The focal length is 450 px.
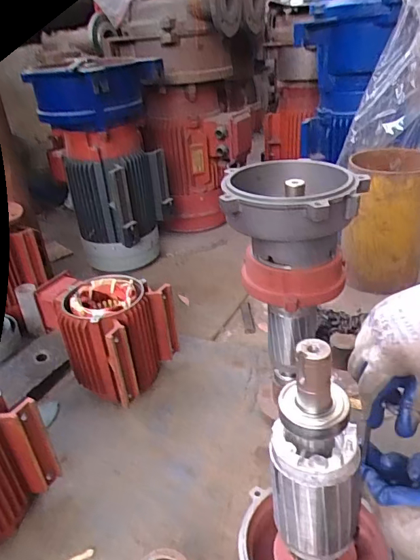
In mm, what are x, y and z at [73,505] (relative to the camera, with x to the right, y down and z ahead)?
(-226, 372, 741)

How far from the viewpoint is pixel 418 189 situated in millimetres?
1086

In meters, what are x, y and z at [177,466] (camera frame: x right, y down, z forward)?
(-0.057, 0.327, 0.787)

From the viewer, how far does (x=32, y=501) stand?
754 mm

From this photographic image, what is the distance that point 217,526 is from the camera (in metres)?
0.692

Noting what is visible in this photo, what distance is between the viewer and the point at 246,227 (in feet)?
2.066

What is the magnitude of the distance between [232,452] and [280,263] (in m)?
0.371

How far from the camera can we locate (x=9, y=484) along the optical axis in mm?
680

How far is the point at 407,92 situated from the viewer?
1.201 m

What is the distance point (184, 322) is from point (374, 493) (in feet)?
2.489

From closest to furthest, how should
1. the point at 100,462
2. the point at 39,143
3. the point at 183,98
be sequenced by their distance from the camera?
the point at 100,462, the point at 183,98, the point at 39,143

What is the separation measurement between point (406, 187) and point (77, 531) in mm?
986

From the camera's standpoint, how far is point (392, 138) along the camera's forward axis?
4.154ft

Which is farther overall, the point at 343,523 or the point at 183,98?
the point at 183,98

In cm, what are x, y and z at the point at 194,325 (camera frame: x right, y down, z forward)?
(-4.1, 11.8, 115.7)

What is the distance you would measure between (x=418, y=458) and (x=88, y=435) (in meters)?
0.620

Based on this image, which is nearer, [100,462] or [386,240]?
[100,462]

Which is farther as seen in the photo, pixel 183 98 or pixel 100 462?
pixel 183 98

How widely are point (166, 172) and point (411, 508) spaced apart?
1.255 meters

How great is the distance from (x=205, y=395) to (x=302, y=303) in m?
0.366

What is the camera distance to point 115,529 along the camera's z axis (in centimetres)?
69.4

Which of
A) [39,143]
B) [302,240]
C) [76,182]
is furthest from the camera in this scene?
[39,143]

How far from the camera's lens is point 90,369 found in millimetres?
897
